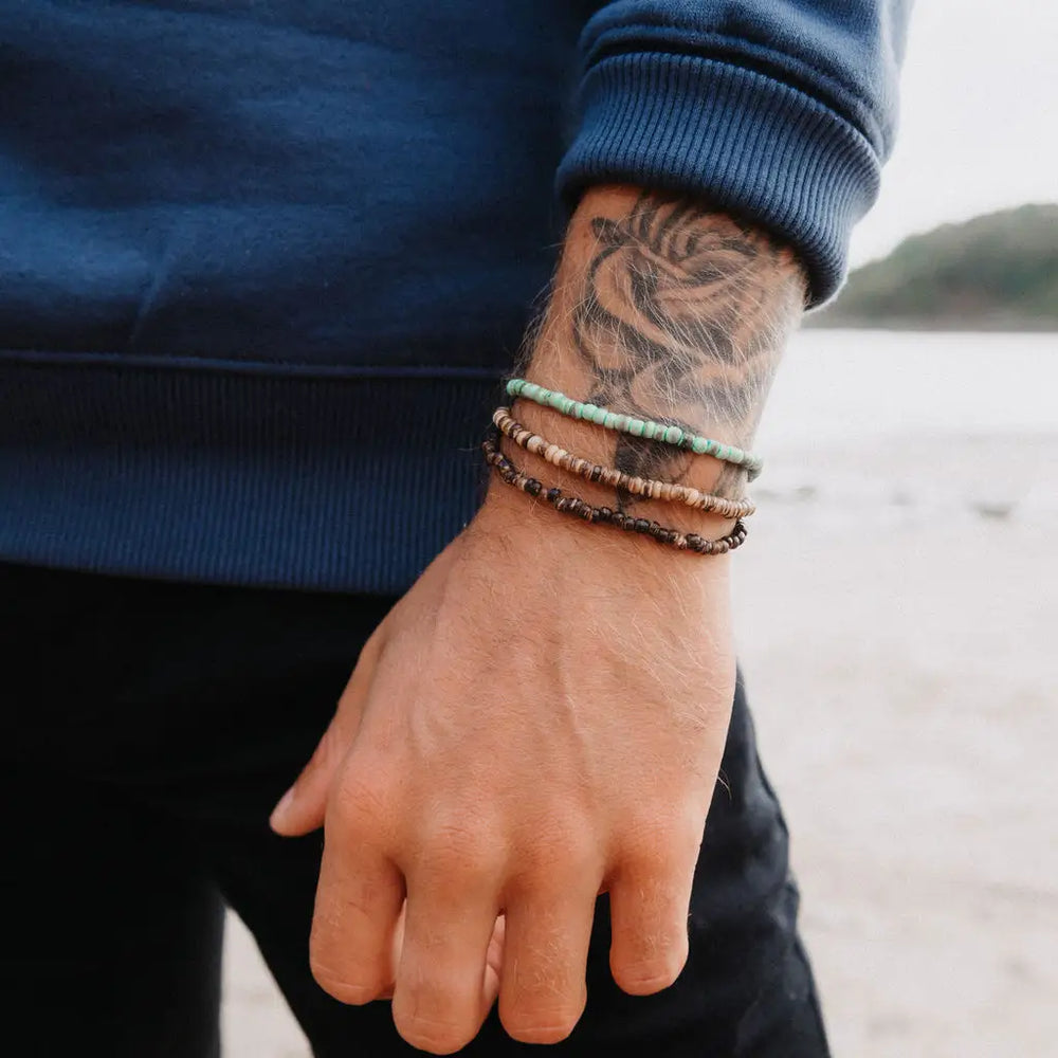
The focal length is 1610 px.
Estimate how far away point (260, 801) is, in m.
0.461
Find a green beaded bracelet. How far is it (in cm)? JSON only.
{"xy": [634, 425], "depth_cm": 39.3}
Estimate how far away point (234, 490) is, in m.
0.465
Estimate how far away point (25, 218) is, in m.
0.457
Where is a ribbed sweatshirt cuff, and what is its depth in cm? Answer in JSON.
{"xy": [726, 150], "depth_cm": 39.0}
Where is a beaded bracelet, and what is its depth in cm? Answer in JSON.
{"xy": [617, 475], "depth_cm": 39.1}
